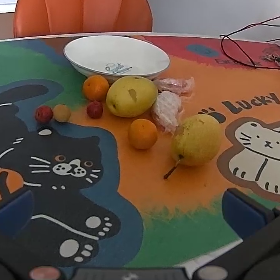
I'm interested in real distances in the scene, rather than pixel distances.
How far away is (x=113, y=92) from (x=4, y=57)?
29.9 centimetres

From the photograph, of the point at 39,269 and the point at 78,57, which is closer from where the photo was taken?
the point at 39,269

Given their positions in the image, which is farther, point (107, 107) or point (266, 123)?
point (266, 123)

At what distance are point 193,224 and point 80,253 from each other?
4.76 inches

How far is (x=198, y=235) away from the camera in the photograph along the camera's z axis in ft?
0.916

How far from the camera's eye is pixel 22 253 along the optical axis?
0.068 m

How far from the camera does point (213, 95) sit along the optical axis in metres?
0.529

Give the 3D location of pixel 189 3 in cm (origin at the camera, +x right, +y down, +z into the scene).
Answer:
(31.5, -84.2, 161.6)

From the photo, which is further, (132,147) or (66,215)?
(132,147)

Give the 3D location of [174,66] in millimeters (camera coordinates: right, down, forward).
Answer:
(77, -159, 609)

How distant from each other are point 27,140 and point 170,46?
0.493 metres

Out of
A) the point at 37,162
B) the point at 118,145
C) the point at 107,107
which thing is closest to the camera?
the point at 37,162

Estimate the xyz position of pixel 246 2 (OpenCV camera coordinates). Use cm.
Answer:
(52.5, -66.3, 121.1)

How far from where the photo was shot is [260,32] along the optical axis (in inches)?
46.32

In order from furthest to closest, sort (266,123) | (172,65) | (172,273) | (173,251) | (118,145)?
(172,65), (266,123), (118,145), (173,251), (172,273)

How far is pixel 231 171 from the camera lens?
36.5cm

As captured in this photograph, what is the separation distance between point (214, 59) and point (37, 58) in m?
0.431

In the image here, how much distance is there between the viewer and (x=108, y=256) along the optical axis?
246 mm

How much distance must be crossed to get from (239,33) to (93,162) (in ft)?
4.102

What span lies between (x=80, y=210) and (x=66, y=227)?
2.5 centimetres

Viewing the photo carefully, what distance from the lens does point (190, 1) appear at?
159.4 centimetres

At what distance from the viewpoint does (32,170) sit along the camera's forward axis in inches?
12.26

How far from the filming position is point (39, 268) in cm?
6.3
